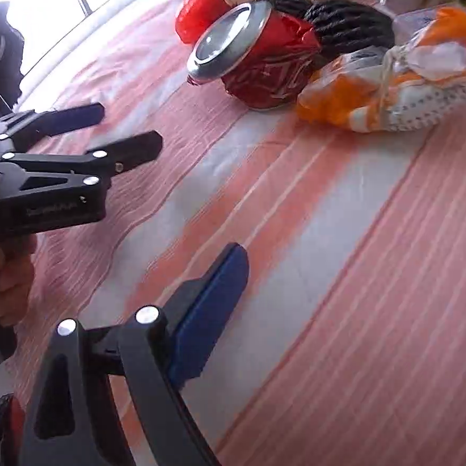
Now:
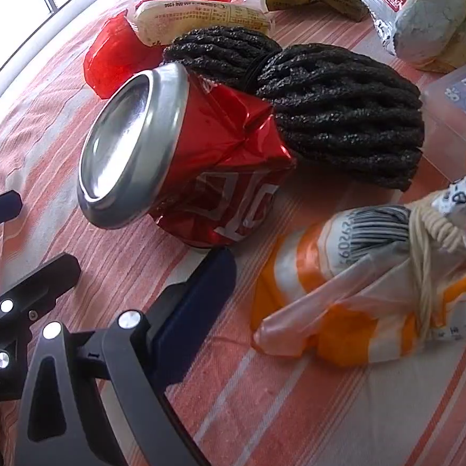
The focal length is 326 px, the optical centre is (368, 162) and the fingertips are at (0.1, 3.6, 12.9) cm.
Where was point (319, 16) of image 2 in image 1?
out of view
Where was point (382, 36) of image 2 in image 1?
out of view
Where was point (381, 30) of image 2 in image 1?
out of view
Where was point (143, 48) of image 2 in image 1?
[225, 6]
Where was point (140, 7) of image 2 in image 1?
out of view
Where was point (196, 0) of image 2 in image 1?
out of view
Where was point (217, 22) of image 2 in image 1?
out of view
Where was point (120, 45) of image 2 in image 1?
[207, 4]
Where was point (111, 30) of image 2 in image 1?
out of view
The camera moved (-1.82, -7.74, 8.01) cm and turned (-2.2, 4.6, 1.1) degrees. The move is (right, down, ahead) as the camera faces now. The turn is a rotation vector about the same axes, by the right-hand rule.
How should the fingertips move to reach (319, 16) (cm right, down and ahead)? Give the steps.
In image 1: out of view, so can't triangulate
Depth by eye ~ 20.4 cm
Right of the camera ~ -3.3 cm
Down from the camera ~ -9.9 cm
From the fingertips = (right, down, depth) - fingertips = (-3.3, -9.9, 20.4) - (0.1, 3.6, 12.9) = (-3.4, -13.5, 7.5) cm
Between the fingers? no
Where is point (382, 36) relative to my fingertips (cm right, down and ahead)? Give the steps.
In image 1: out of view, so can't triangulate
Depth by eye ~ 14.9 cm
Right of the camera ~ 0.7 cm
Down from the camera ~ -6.1 cm
From the fingertips = (right, down, depth) - fingertips = (0.7, -6.1, 14.9) - (0.1, 3.6, 12.9) = (0.6, -9.7, 2.0) cm
Between the fingers? no
